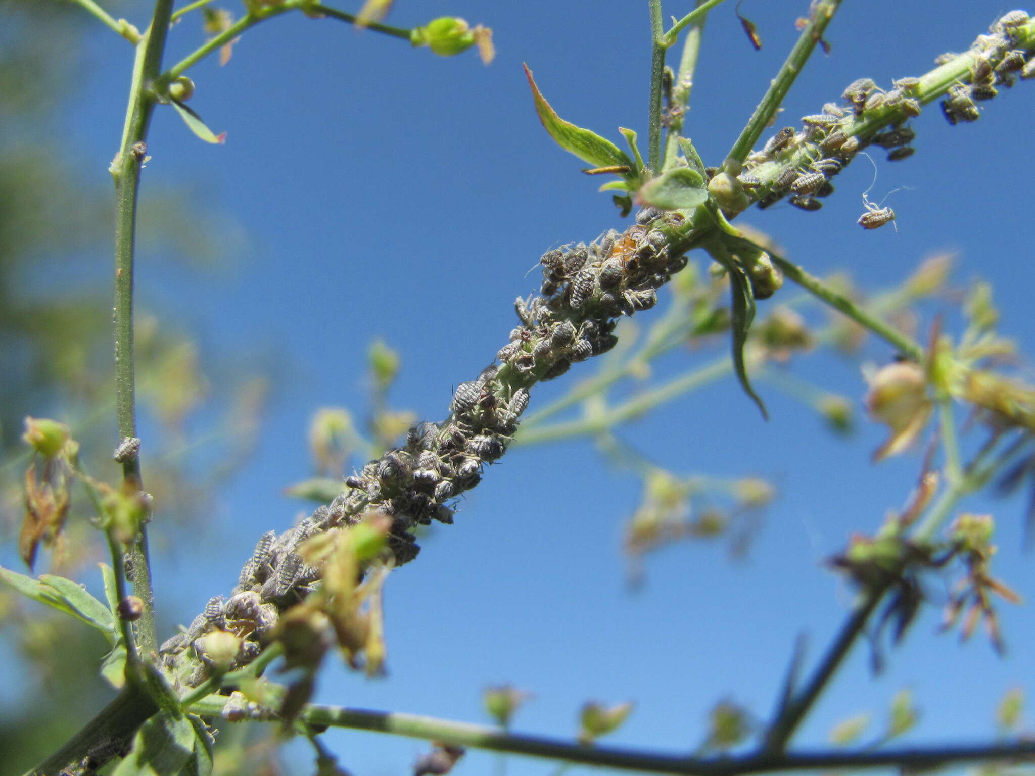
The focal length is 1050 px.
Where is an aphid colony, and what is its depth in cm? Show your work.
Position in the image: (450, 441)
Edges: (177, 681), (682, 217)
Size in the image = sqrt((682 - 177)**2 + (681 - 217)**2) = 686 px
True size ~ 4.3 cm
Depth = focal length * true size / size in the image = 1050 * 4.3 / 686 = 6.6 cm
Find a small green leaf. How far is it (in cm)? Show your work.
Position in the image: (741, 322)
Edges: (724, 249), (766, 419)
Size in the image = sqrt((766 - 724)**2 + (419 - 249)**2) = 175 px
True size ~ 1.1 cm
Depth = focal length * true size / size in the image = 1050 * 1.1 / 175 = 6.6 cm
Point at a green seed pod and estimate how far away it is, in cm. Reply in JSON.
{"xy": [444, 36], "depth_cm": 6.6}
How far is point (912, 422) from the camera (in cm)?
5.5
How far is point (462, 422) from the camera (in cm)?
6.7
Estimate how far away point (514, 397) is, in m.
0.067
